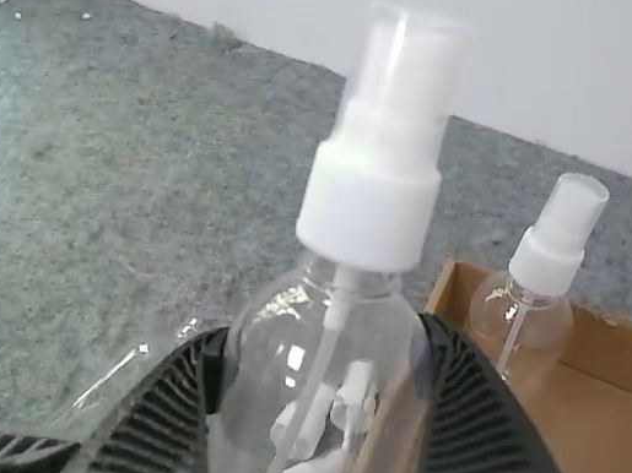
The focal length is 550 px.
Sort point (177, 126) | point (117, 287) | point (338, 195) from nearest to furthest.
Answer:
point (338, 195)
point (117, 287)
point (177, 126)

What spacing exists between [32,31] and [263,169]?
27.3cm

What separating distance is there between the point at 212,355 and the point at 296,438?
24mm

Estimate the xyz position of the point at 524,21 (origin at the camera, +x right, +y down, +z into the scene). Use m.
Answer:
(0.188, -0.194, 0.488)

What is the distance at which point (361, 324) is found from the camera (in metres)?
0.106

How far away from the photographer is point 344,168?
0.092m

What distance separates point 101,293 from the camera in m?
0.339

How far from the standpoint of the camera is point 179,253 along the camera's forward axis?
1.260 ft

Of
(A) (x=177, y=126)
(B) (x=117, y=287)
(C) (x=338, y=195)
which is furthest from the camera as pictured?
(A) (x=177, y=126)

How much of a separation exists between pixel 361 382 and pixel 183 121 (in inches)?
16.76

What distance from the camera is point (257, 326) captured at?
115 millimetres

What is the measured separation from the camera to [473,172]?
19.55 inches

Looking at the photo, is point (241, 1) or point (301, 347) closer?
point (301, 347)

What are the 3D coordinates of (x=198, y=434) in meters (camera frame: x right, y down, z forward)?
(-0.020, 0.033, 0.096)

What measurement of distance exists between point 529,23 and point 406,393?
46.8cm

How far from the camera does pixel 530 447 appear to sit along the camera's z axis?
0.085m

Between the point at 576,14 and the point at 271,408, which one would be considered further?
the point at 576,14

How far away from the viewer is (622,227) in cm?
45.2

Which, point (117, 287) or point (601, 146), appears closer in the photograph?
point (117, 287)

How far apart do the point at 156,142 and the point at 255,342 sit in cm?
38.4

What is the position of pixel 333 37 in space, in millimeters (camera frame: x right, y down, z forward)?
(19, -216, 596)

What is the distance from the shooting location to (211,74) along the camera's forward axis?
0.559 m

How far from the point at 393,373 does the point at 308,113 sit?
45.0cm
